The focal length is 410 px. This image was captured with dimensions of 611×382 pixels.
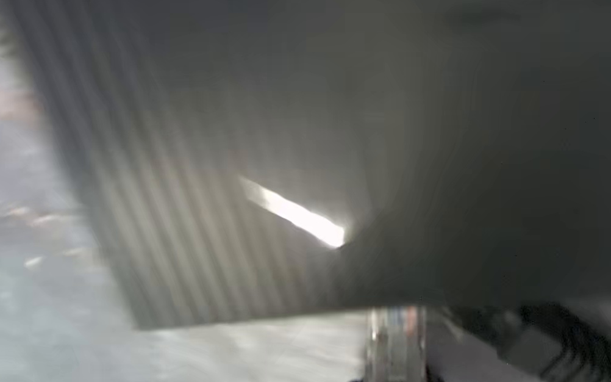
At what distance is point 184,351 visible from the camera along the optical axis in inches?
4.85

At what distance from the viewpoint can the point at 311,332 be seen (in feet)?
0.336

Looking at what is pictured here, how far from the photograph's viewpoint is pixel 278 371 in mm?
112

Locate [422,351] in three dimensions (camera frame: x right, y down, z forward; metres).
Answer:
(0.025, 0.032, 0.085)

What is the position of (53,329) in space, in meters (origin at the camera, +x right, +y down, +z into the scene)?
(-0.073, 0.038, 0.143)

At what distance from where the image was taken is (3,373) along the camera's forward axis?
0.536 ft

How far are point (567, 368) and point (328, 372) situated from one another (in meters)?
0.056

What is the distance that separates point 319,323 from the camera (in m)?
0.101

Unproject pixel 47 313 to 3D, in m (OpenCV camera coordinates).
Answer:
(-0.073, 0.033, 0.141)

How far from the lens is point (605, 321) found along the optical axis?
2.81 inches

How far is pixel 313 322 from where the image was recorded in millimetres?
101

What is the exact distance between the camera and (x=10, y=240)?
13.4 centimetres

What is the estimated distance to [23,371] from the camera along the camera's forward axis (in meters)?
0.158
